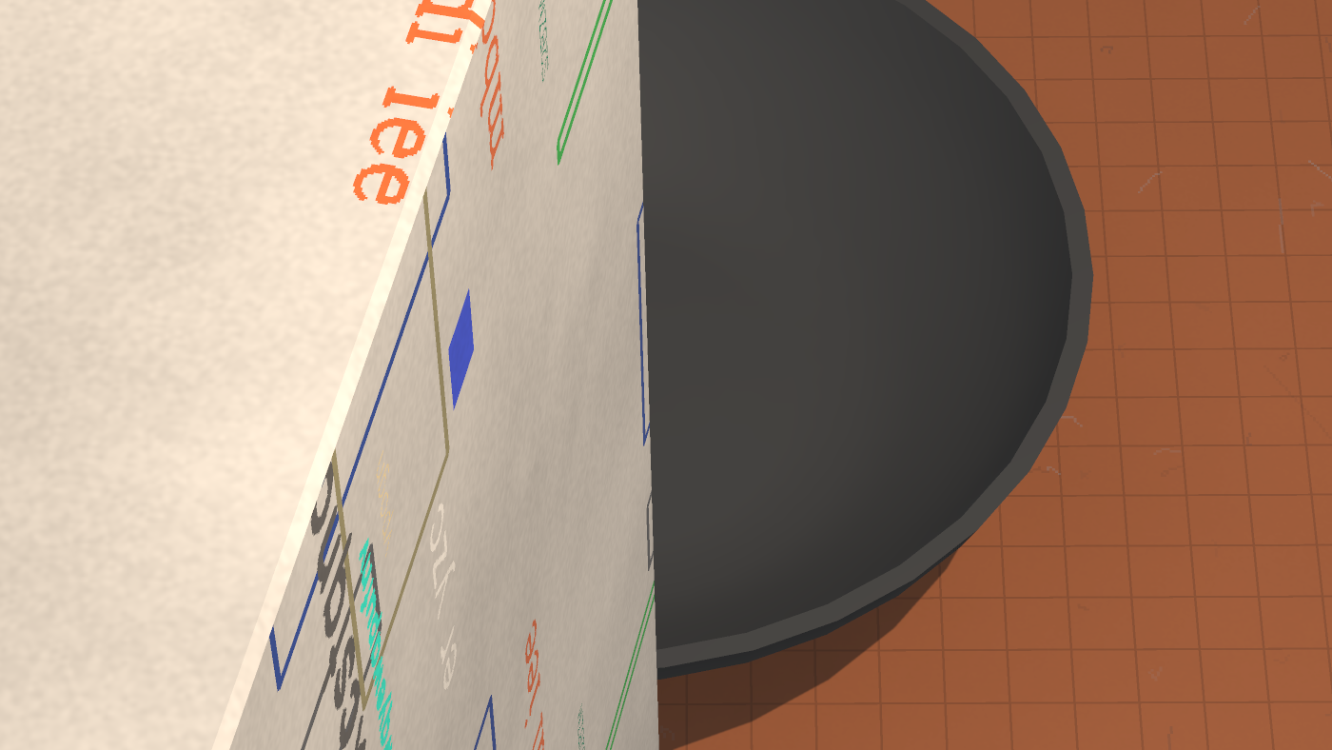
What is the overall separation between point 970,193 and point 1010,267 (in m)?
0.02

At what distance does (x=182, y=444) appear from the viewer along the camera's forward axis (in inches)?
10.61

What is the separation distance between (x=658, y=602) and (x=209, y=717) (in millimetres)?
365

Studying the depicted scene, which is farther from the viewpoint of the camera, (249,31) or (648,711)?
(648,711)

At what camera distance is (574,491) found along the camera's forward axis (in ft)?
1.18

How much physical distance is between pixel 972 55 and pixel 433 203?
1.204 feet

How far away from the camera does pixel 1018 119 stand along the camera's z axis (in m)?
0.64

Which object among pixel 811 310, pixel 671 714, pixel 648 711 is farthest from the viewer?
pixel 811 310

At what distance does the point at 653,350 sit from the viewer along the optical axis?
651mm

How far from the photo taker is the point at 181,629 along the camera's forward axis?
0.855ft

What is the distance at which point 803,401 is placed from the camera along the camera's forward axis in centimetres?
64.4

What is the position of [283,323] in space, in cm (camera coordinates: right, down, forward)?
(-2.4, -0.3, 27.5)

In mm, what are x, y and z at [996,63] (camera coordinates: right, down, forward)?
(49, -46, 645)

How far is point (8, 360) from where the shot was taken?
27.4cm

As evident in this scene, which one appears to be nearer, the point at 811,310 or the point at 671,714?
the point at 671,714

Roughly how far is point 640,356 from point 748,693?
24.1 cm

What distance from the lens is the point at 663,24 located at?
670 millimetres

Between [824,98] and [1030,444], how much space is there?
0.279ft

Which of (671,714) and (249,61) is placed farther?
(671,714)

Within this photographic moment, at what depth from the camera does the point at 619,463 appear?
1.245 ft

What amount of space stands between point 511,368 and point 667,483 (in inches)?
12.32

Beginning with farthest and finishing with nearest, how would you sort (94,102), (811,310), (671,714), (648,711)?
1. (811,310)
2. (671,714)
3. (648,711)
4. (94,102)

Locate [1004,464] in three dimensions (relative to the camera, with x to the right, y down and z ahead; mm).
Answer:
(47, 12, 604)
